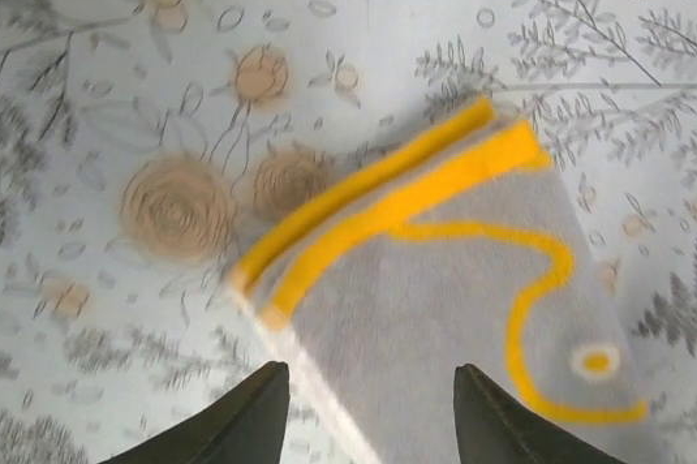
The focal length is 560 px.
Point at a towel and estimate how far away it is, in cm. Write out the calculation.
Location: (421, 274)
Opposite edges: (337, 439), (595, 265)
Span in the image = sqrt((595 - 337)^2 + (439 - 265)^2) = 311 px
Real span ≈ 13.1 cm
Depth = focal length * real span / span in the image = 560 * 13.1 / 311 = 23.6 cm
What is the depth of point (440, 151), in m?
0.205
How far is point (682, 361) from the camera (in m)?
0.274
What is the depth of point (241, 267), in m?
0.212
